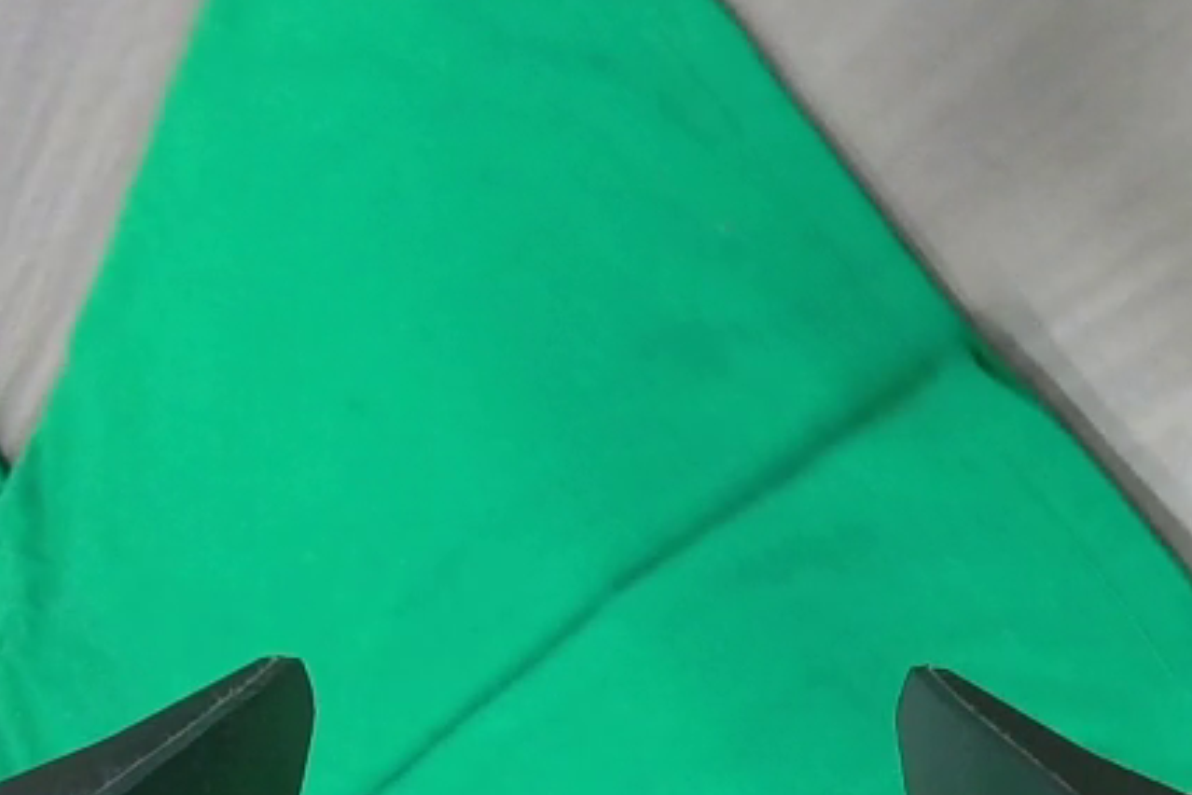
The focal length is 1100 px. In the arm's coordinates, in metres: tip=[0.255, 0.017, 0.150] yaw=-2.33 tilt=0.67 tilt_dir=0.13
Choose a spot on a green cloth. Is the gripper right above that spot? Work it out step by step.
Green cloth: at (510, 384)
Going straight down, the gripper lands at: (911, 400)
Offset right in the picture ~ -0.112 m
Offset up in the picture ~ -0.017 m
Picture right, in the arm's axes = (cos(yaw), sin(yaw)) = (cos(-2.33), sin(-2.33)) = (-0.688, -0.725)
Picture up, in the arm's axes = (-sin(yaw), cos(yaw)) = (0.725, -0.688)
Move = offset right * picture right + offset up * picture up = -0.112 * (-0.688, -0.725) + (-0.017) * (0.725, -0.688) = (0.065, 0.093) m
Goal = tip + move = (0.255, 0.017) + (0.065, 0.093) = (0.320, 0.110) m
Distance to move = sqrt(0.065**2 + 0.093**2) = 0.113 m
Lined up (within 0.02 m)? 0.113 >= 0.02, so no
